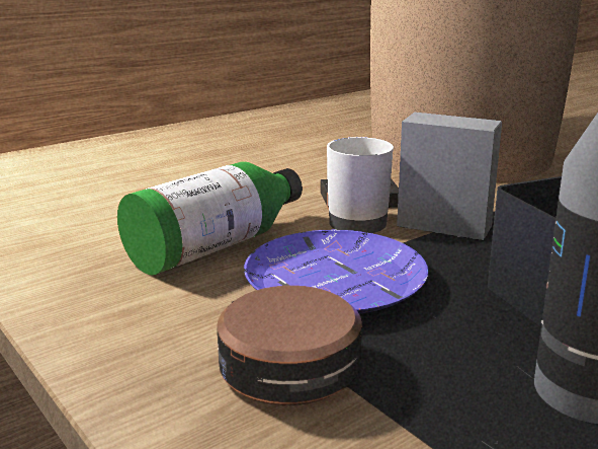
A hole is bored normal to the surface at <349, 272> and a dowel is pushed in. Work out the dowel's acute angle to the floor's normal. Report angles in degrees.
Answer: 0°.
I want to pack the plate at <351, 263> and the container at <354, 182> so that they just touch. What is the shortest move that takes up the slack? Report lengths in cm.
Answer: 2.6 centimeters.
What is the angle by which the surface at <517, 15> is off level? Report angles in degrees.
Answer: 90°.
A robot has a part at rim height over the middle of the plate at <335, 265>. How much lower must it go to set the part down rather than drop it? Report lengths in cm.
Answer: 1.1 centimeters.
